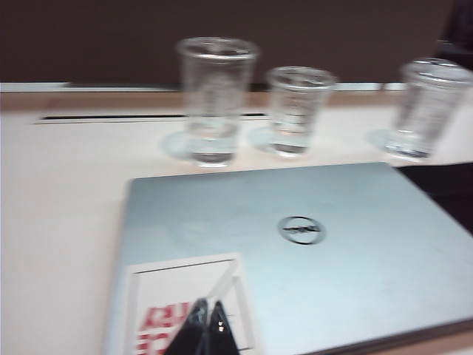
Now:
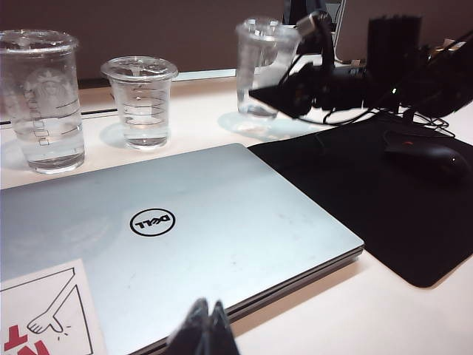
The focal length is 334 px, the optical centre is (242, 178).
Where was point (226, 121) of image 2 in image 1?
[373, 137]
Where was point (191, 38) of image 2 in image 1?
[341, 49]
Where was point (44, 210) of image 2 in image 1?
[206, 200]
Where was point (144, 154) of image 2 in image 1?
[286, 161]
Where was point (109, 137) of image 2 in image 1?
[255, 140]
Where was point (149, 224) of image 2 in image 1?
[299, 232]
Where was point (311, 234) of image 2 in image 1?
out of view
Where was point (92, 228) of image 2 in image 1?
[247, 225]
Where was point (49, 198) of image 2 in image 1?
[210, 190]
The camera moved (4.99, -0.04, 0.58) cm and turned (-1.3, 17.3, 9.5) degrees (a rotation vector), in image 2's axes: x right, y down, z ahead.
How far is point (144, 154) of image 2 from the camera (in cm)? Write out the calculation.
Same point in image 1: (286, 161)
Lens distortion: small
Corrected for the turn = (286, 161) rotated by (1.3, -17.3, -9.5) degrees = (181, 155)
Parallax in x = 181 − 144 = 37 px
Pixels from centre = 181 − 242 = -61 px
Depth = (focal length × move right − pixels from centre × move ahead) ÷ parallax = (334 × 4.99 − (-61) × 0.58) ÷ 37 = (1666.66 − (-35.38)) ÷ 37 = 1702.04 ÷ 37 = 46.0 cm
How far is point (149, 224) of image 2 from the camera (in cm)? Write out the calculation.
Same point in image 1: (299, 232)
Lens distortion: small
Corrected for the turn = (299, 232) rotated by (1.3, -17.3, -9.5) degrees = (205, 222)
Parallax in x = 205 − 149 = 56 px
Pixels from centre = 205 − 242 = -37 px
Depth = (focal length × move right − pixels from centre × move ahead) ÷ parallax = (334 × 4.99 − (-37) × 0.58) ÷ 56 = (1666.66 − (-21.46)) ÷ 56 = 1688.12 ÷ 56 = 30.1 cm
